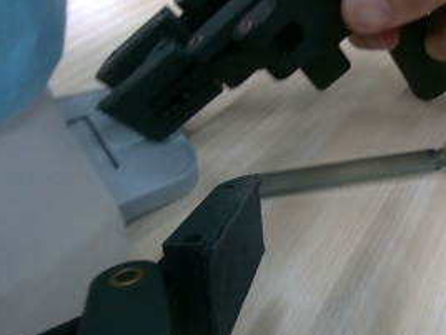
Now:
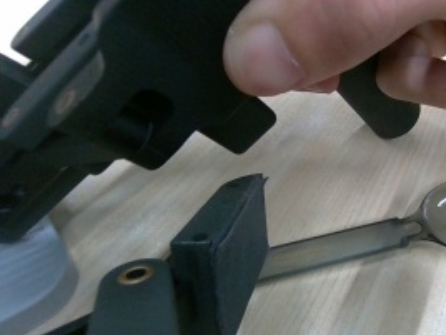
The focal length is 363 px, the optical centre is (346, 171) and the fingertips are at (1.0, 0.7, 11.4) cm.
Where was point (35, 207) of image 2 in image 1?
[189, 109]
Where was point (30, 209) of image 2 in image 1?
[185, 110]
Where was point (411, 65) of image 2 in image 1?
out of view
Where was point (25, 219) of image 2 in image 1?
[180, 118]
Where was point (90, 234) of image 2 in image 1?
[204, 147]
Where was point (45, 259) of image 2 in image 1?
[183, 153]
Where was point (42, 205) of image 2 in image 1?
[192, 109]
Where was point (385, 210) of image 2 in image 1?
[424, 145]
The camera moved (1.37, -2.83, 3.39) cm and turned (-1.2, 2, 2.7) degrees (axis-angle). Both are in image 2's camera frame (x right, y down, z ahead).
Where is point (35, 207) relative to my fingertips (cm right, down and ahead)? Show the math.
In image 1: (189, 109)
Lens distortion: small
Without the rotation = (189, 109) rotated by (1.2, -2, -2.7) degrees = (170, 108)
Disparity in x = 170 - 35 = 135 px
Pixels from centre = 170 - 346 = -176 px
Depth = (focal length * move right - pixels from centre * move ahead) / disparity = (363 * 1.37 - (-176) * 3.39) / 135 = (497.31 - (-596.64)) / 135 = 1093.95 / 135 = 8.1 cm
Right of the camera = (x - centre x) * depth / focal length = (35 - 346) * 8.1 / 363 = -6.9 cm
Down from the camera = (y - centre y) * depth / focal length = (207 - 171) * 8.1 / 363 = 0.8 cm
Offset = (right, down, depth) - fingertips = (-6.9, 0.8, 8.1) - (1.0, 0.7, 11.4) = (-7.9, 0.1, -3.3) cm
Would closing now pinch that exact spot? no
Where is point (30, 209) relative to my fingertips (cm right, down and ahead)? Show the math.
In image 1: (185, 110)
Lens distortion: small
Without the rotation = (185, 110) rotated by (1.2, -2, -2.7) degrees = (166, 109)
Disparity in x = 166 - 30 = 136 px
Pixels from centre = 166 - 346 = -180 px
Depth = (focal length * move right - pixels from centre * move ahead) / disparity = (363 * 1.37 - (-180) * 3.39) / 136 = (497.31 - (-610.2)) / 136 = 1107.51 / 136 = 8.1 cm
Right of the camera = (x - centre x) * depth / focal length = (30 - 346) * 8.1 / 363 = -7.1 cm
Down from the camera = (y - centre y) * depth / focal length = (209 - 171) * 8.1 / 363 = 0.8 cm
Offset = (right, down, depth) - fingertips = (-7.1, 0.8, 8.1) - (1.0, 0.7, 11.4) = (-8.1, 0.1, -3.3) cm
Would closing now pinch that exact spot? no
